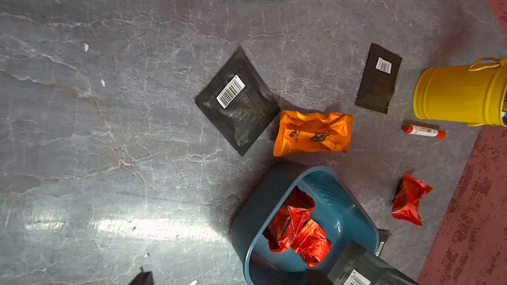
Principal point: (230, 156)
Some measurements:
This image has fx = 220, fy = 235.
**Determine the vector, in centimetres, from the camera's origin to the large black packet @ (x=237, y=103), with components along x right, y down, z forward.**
(1.0, -6.2, 26.3)

